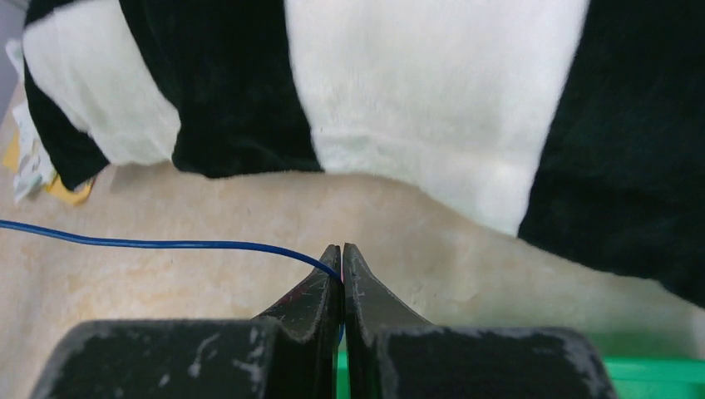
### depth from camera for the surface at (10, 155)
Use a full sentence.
Seen from the camera, the surface at (10, 155) lies at a depth of 59.8 cm.

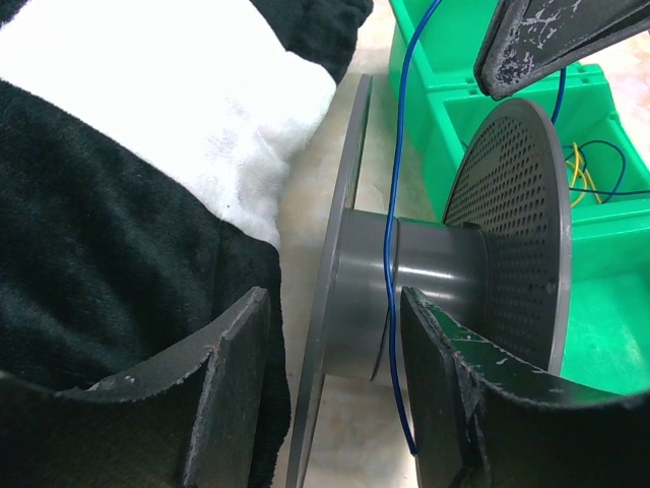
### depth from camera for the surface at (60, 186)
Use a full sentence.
Seen from the camera, the surface at (60, 186) lies at a depth of 15.3 cm.

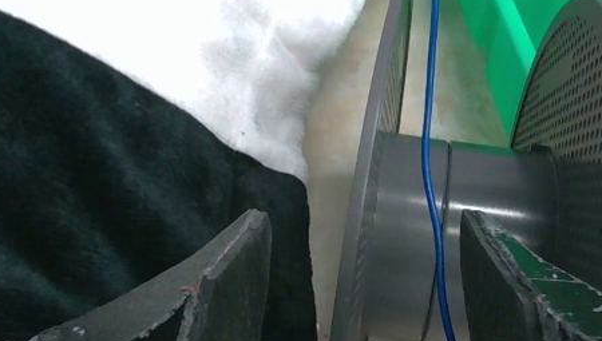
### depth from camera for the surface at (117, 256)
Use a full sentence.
Seen from the camera, the surface at (117, 256) lies at a depth of 18.4 cm.

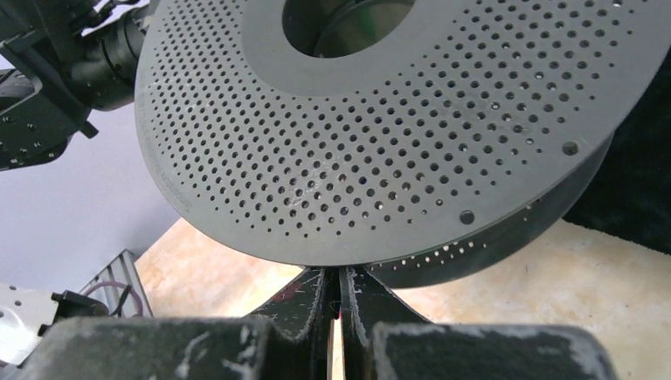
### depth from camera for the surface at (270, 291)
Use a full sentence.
Seen from the camera, the surface at (270, 291) lies at a depth of 50.8 cm.

